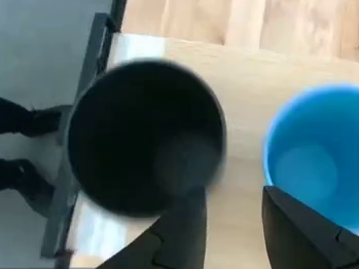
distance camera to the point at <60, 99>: 135 cm
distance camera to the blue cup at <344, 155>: 24 cm
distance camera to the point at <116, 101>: 20 cm
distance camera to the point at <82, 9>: 142 cm
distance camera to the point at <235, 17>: 46 cm
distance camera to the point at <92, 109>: 18 cm
